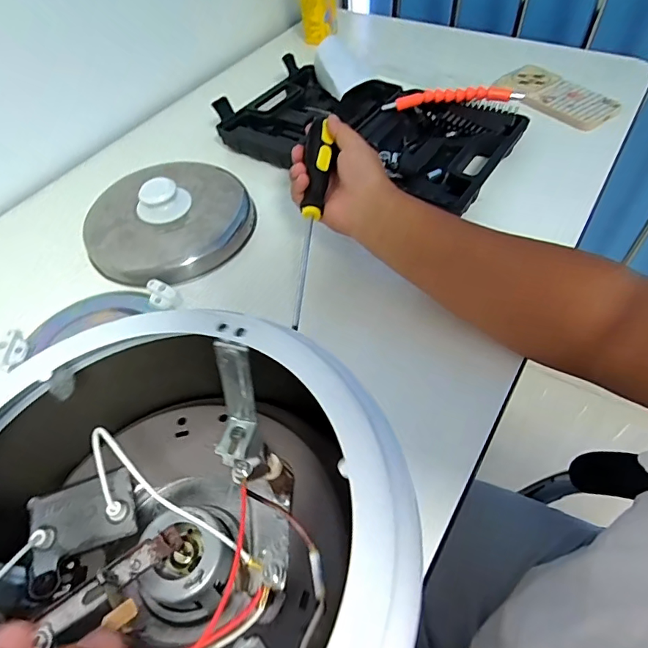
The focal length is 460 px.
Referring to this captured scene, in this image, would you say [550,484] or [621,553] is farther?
[550,484]

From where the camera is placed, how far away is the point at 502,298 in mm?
362

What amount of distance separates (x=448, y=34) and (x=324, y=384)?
0.906 meters

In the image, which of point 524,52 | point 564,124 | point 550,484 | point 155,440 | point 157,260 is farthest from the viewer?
point 524,52

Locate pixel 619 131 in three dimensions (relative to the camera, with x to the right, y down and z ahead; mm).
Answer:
(408, -266, 636)

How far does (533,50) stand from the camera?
0.831 metres

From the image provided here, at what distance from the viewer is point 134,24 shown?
1381mm

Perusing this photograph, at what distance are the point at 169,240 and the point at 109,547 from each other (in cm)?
32.2

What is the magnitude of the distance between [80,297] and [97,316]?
43mm

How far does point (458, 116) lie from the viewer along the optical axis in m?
0.586

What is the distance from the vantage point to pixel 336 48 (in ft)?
2.270

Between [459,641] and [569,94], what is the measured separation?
0.686m

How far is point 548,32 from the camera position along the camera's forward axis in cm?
120.8

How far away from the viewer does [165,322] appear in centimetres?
21.5

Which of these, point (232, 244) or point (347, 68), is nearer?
point (232, 244)

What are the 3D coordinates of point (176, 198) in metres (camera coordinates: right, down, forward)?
(-0.164, -0.140, 0.513)

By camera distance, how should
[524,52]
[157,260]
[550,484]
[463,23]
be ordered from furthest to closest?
[463,23]
[524,52]
[550,484]
[157,260]

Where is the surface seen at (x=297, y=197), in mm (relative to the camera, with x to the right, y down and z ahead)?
(-25, -120, 437)

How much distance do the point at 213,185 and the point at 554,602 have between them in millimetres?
489

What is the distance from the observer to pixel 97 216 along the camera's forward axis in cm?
49.6

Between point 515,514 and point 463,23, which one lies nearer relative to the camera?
point 515,514

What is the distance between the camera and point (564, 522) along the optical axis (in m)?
0.491

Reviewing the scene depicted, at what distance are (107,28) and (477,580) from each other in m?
1.669
